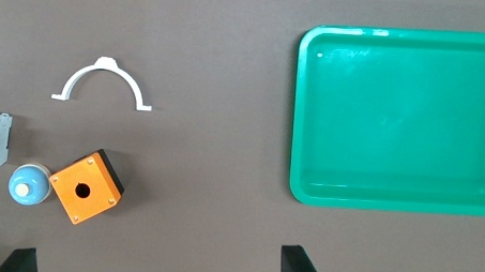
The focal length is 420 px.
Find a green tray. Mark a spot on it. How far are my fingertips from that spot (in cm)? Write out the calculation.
Where the fingertips would meet: at (159, 254), depth ≈ 16.4 cm
Green tray: at (411, 117), depth ≈ 61.9 cm
Ahead = object depth - fingertip depth = 61.9 - 16.4 = 45.5 cm
Right of the fingertips ≈ 34.9 cm
Down from the fingertips ≈ -3.9 cm
Distance = sqrt(ahead^2 + right^2 + down^2) = sqrt(45.5^2 + 34.9^2 + (-3.9)^2) = 57.5 cm
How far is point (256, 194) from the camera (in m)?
0.640
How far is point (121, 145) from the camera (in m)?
0.643
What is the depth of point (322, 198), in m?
0.608
